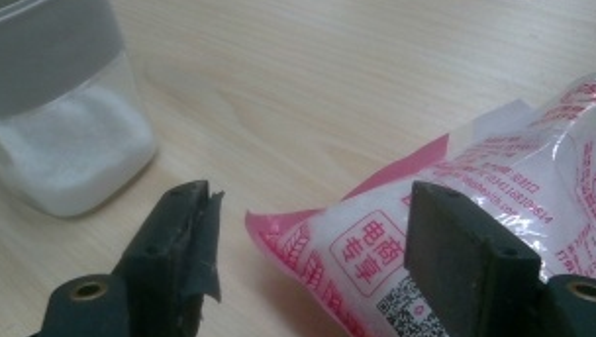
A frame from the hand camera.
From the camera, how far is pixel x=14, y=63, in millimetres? 148 mm.
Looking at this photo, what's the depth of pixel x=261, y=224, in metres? 0.176 m.
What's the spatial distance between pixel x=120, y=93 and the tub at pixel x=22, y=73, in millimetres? 48 mm.
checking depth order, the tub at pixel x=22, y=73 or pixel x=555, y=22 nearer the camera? The tub at pixel x=22, y=73.
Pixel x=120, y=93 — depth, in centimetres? 19.6 cm.
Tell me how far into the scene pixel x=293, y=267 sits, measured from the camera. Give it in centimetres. 16.5 cm.
